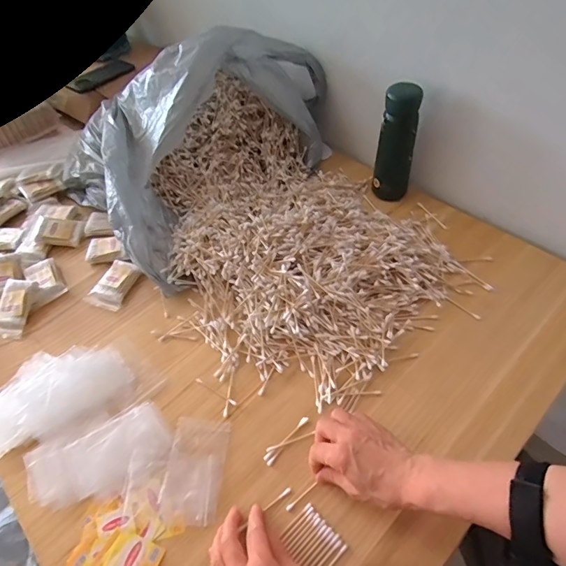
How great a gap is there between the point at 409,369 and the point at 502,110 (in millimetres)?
355

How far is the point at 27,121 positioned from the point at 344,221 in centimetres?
79.4

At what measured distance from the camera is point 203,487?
45.4 cm

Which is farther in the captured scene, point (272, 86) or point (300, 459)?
point (272, 86)

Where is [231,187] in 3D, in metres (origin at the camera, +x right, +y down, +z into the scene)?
(-0.093, -0.173, 0.733)

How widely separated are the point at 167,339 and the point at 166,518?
0.226 meters

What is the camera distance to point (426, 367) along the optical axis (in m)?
0.519

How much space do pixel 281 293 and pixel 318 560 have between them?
0.306 m

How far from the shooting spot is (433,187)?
0.702m

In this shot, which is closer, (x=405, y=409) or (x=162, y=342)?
(x=405, y=409)

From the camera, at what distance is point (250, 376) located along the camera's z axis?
53.5cm

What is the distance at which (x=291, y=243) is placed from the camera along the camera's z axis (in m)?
0.595

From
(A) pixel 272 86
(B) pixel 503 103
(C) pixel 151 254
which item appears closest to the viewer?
(B) pixel 503 103

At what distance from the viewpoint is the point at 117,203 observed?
613 mm

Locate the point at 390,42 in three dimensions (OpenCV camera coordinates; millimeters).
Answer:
(161, -358, 602)

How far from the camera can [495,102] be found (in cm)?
52.3

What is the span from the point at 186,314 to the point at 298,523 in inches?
12.43

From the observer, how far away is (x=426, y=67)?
58.0 cm

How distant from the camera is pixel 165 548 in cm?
42.4

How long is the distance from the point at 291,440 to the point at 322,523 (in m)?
0.090

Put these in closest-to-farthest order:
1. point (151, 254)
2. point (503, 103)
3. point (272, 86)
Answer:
point (503, 103), point (151, 254), point (272, 86)

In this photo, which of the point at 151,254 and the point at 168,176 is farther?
the point at 168,176

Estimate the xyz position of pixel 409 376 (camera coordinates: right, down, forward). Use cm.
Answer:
(16.1, 11.8, 51.2)
